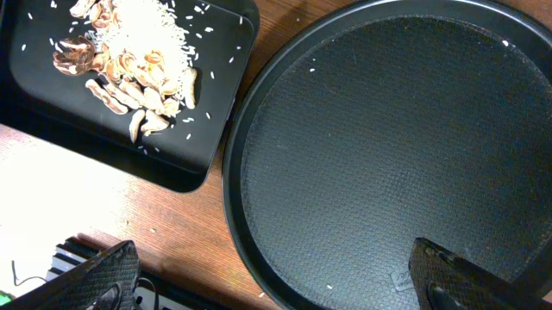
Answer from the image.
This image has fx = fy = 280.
[request] Which way is the black tray near (50, 108), left or right of the gripper jaws?
[reply] left
